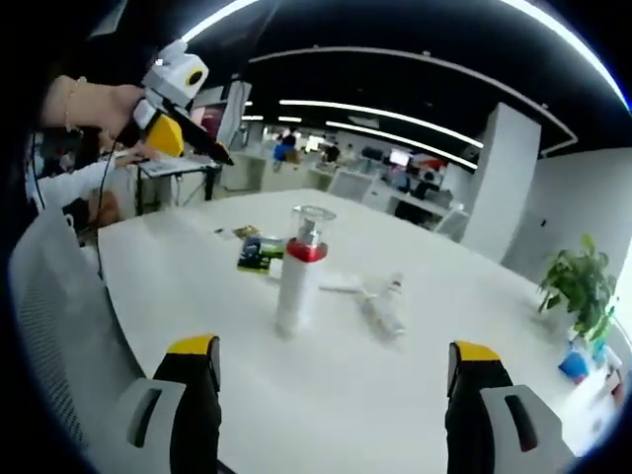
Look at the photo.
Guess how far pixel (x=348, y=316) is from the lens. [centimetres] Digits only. 32
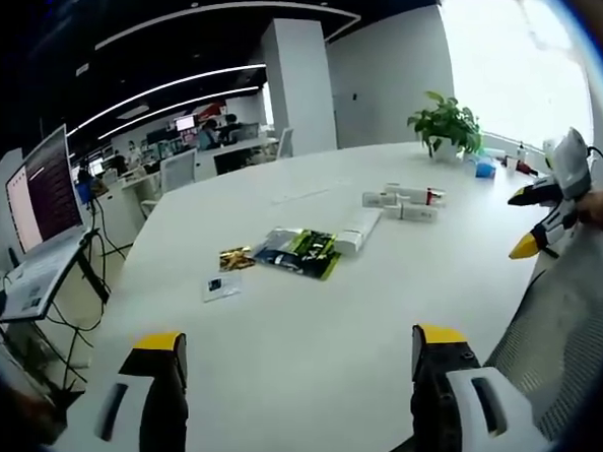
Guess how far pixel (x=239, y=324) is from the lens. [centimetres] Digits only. 25
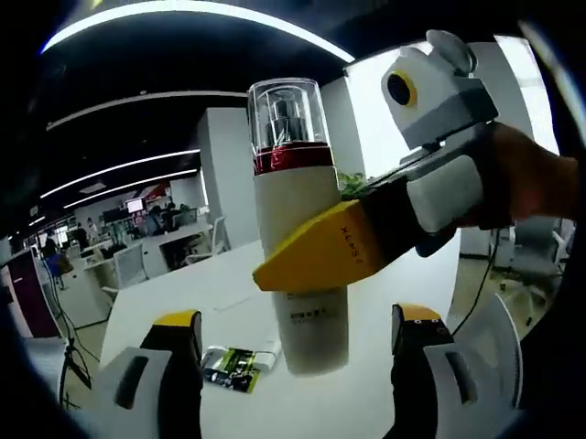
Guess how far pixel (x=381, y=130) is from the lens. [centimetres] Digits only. 217
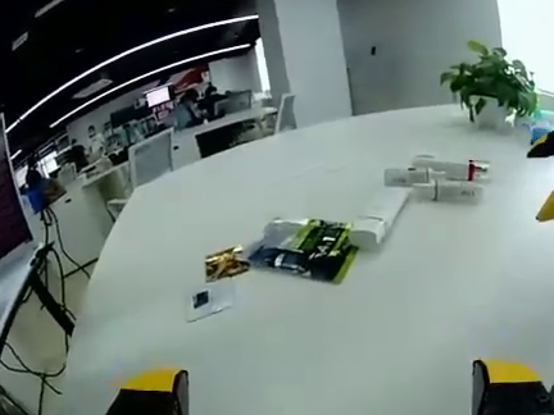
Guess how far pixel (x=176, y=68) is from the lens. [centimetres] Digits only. 492
